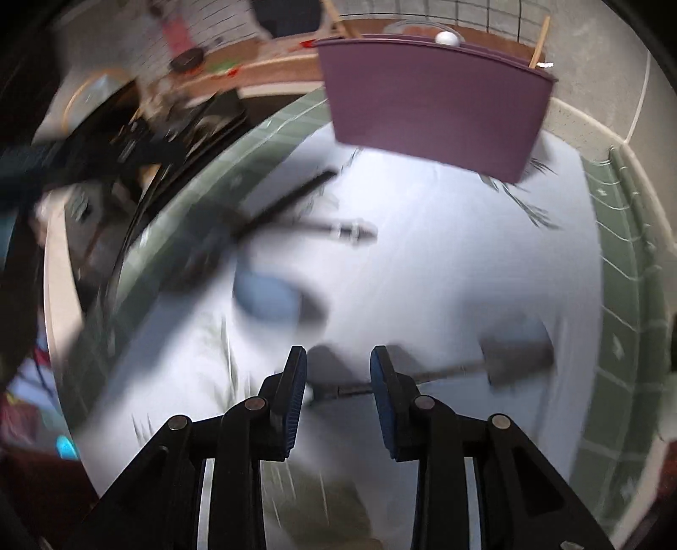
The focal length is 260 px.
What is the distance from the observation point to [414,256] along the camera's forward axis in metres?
0.154

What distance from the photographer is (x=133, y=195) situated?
21.7 centimetres

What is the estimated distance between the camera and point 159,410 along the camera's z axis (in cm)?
12.7

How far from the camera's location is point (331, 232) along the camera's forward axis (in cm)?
17.3

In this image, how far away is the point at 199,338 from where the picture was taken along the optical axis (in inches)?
5.82

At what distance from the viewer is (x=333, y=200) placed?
18.8cm

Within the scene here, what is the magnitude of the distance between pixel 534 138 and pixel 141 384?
33.9 cm

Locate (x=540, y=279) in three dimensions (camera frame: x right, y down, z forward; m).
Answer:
(0.133, -0.005, 0.132)

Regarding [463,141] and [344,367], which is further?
[463,141]

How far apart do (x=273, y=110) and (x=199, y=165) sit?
0.439 ft

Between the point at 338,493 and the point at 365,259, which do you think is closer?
the point at 338,493

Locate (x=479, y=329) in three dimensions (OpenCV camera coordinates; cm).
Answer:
(7.7, 2.3, 12.7)

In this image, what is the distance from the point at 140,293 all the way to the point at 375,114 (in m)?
0.247

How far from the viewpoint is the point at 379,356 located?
0.351ft

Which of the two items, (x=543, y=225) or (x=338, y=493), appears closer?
(x=338, y=493)

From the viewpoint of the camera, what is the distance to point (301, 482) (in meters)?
0.102

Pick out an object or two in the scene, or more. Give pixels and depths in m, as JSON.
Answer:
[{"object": "small metal spatula", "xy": [520, 359], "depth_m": 0.113}, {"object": "blue spoon", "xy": [266, 296], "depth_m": 0.155}, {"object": "holder", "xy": [432, 97], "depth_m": 0.144}]

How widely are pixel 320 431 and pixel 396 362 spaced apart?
2.03 inches
